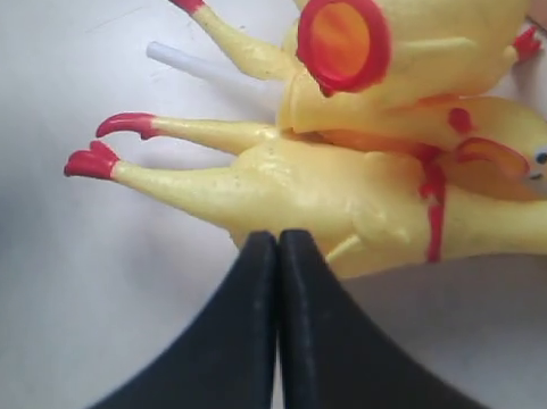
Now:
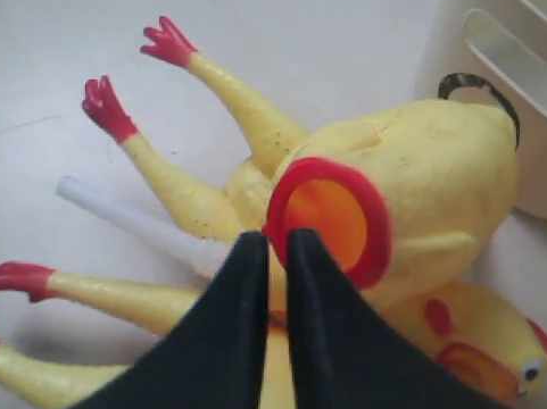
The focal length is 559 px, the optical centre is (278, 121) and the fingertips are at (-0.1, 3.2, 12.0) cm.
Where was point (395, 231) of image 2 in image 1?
[394, 36]
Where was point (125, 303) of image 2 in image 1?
[211, 135]
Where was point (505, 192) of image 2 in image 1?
[509, 5]
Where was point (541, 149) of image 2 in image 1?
out of view
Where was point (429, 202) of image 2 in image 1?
[426, 12]
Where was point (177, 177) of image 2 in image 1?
[241, 38]
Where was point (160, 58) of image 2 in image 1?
out of view
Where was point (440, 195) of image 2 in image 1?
[437, 6]
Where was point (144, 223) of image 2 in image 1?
[216, 70]
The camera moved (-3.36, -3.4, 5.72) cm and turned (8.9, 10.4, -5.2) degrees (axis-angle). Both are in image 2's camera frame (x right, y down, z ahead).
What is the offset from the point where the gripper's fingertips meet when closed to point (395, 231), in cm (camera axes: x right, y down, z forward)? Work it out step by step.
Same point in image 1: (394, 36)
Lens distortion: small
Corrected for the turn = (394, 36) rotated by (-8.9, -10.4, 5.2) degrees = (293, 130)
Shift in x = 293 - 395 = -102 px
Pixels from centre = 293 - 278 = 15 px
Depth = (focal length · move right - pixels from centre · move ahead) / shift = (559 · (-3.36) - 15 · 5.72) / (-102) = (-1878.24 - 85.8) / (-102) = -1964.04 / (-102) = 19.3 cm
Right of the camera = (x - centre x) · depth / focal length = (395 - 278) · 19.3 / 559 = 4.0 cm
Down from the camera = (y - centre y) · depth / focal length = (231 - 121) · 19.3 / 559 = 3.8 cm
Offset = (right, down, depth) - fingertips = (4.0, 3.8, 19.3) - (-0.1, 3.2, 12.0) = (4.1, 0.6, 7.3) cm
Is that point where the fingertips would close? no
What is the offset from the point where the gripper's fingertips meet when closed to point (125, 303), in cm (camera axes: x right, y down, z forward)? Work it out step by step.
Same point in image 1: (211, 135)
Lens distortion: small
Corrected for the turn = (211, 135) rotated by (-8.9, -10.4, 5.2) degrees = (97, 214)
Shift in y = 214 - 303 = -89 px
Pixels from centre = 214 - 121 = 93 px
Depth = (focal length · move down - pixels from centre · move ahead) / shift = (559 · (-3.4) - 93 · 5.72) / (-89) = (-1900.6 - 531.96) / (-89) = -2432.56 / (-89) = 27.3 cm
Right of the camera = (x - centre x) · depth / focal length = (125 - 278) · 27.3 / 559 = -7.5 cm
Down from the camera = (y - centre y) · depth / focal length = (303 - 121) · 27.3 / 559 = 8.9 cm
Offset = (right, down, depth) - fingertips = (-7.5, 8.9, 27.3) - (-0.1, 3.2, 12.0) = (-7.4, 5.7, 15.3) cm
Is that point where the fingertips would close? no
